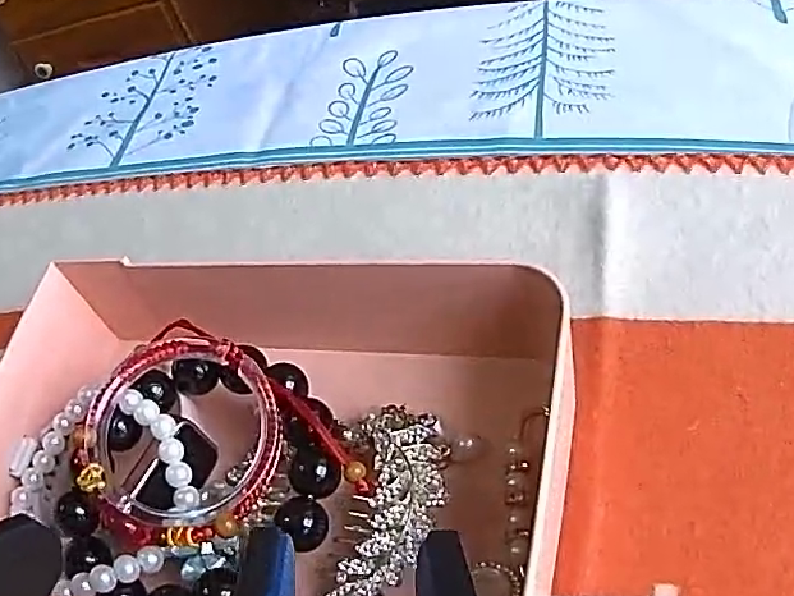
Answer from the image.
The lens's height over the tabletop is 202 millimetres.
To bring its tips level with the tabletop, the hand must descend 80 millimetres.
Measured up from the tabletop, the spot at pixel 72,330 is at 27 millimetres.
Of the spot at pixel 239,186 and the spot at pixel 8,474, the spot at pixel 239,186 is lower.
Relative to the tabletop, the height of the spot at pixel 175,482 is 25 millimetres.
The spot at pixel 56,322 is 35 millimetres above the tabletop.
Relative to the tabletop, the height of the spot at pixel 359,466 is 22 millimetres.
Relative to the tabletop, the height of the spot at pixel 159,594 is 21 millimetres.
